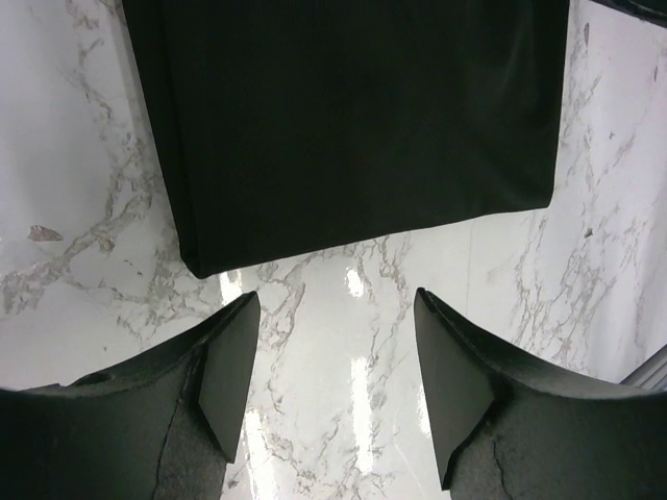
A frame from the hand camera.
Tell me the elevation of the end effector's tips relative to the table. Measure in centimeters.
about 4.9 cm
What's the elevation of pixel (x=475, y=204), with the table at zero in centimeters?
about 1.8 cm
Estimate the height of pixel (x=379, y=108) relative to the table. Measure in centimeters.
about 1.7 cm
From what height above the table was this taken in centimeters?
about 16.3 cm
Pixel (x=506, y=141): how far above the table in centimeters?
about 1.6 cm
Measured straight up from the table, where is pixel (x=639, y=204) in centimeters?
about 0.0 cm
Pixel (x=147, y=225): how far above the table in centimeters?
about 0.0 cm
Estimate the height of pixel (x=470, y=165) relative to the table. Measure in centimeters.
about 1.8 cm
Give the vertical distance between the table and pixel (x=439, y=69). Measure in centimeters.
about 1.6 cm
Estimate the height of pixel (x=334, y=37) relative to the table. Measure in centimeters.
about 1.6 cm
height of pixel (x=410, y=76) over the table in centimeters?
about 1.6 cm
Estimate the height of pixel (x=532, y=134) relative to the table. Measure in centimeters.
about 1.6 cm
